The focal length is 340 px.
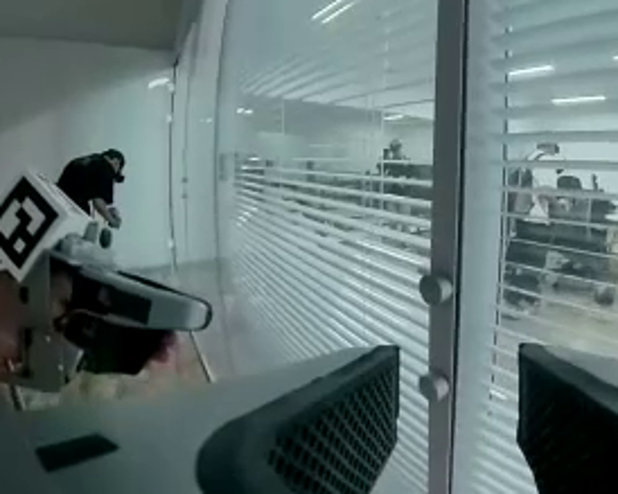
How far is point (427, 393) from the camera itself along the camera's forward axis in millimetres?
338

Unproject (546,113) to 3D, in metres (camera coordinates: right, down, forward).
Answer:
(0.169, -0.097, 0.194)

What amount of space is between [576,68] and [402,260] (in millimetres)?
265

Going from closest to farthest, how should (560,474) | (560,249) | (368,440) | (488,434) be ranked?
(560,474), (368,440), (560,249), (488,434)

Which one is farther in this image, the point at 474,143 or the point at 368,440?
the point at 474,143

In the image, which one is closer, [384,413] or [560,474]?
[560,474]

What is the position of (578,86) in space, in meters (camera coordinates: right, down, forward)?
(0.178, -0.110, 0.165)

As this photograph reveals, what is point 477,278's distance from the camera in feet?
0.903

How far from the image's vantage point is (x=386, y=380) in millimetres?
109

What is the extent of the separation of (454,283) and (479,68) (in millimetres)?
197

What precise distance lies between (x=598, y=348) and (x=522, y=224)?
114 mm

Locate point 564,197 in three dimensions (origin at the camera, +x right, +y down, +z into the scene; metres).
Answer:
(0.178, -0.031, 0.193)

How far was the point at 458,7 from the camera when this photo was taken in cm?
23.8

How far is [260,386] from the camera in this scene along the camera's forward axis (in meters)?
0.094

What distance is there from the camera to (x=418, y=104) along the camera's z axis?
0.317m

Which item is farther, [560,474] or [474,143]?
[474,143]

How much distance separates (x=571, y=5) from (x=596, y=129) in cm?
10.0

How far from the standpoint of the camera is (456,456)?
0.334 m

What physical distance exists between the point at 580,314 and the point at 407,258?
0.647 feet

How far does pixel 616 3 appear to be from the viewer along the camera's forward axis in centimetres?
12.1

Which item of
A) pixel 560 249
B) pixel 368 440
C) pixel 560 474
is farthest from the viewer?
pixel 560 249

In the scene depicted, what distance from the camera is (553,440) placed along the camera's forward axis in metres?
0.075
